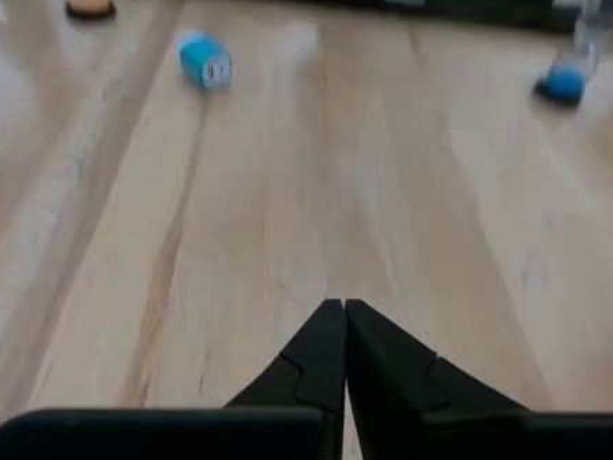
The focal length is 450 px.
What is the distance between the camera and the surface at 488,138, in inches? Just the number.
14.6
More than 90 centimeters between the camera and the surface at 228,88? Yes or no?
No
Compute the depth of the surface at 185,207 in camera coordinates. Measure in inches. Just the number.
10.7
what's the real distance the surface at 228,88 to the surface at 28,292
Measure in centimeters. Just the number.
22.3
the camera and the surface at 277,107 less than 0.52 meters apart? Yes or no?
Yes
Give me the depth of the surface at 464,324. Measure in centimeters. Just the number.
24.1
